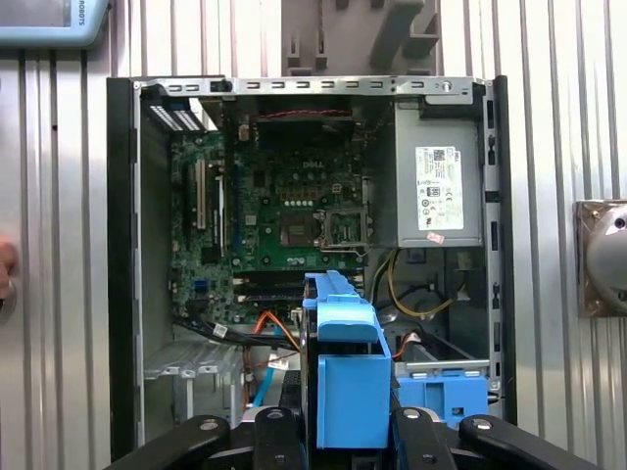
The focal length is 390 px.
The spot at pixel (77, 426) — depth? About 0.499 metres.
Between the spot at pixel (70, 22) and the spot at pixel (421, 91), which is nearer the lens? The spot at pixel (421, 91).
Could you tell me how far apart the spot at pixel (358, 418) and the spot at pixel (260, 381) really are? About 0.361 metres.
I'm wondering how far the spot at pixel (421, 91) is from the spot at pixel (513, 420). About 0.308 metres.
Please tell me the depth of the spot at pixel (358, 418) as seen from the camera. About 0.107 metres.
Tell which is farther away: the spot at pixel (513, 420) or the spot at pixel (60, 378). The spot at pixel (60, 378).
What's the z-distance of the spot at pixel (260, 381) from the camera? About 0.442 metres.
